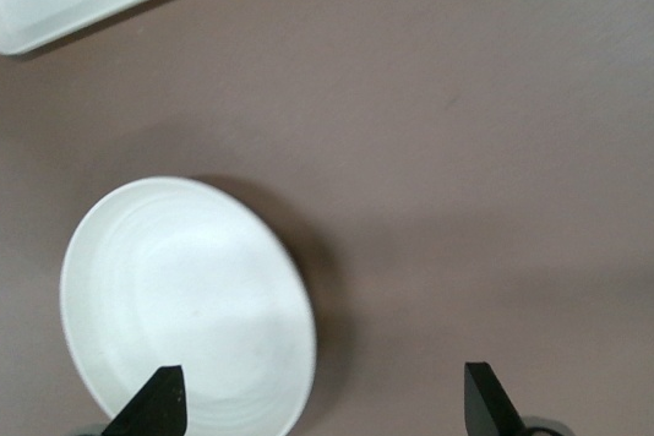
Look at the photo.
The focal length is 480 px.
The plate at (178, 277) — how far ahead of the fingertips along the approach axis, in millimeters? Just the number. 162
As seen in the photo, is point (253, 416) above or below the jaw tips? below
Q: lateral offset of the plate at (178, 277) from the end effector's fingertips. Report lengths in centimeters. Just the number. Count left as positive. +11.1
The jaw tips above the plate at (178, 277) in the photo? no
